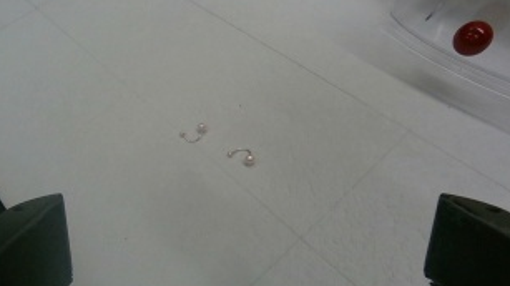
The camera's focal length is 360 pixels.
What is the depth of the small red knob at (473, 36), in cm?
18.0
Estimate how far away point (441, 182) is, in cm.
18.8
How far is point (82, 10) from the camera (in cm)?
30.5
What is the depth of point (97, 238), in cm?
19.9
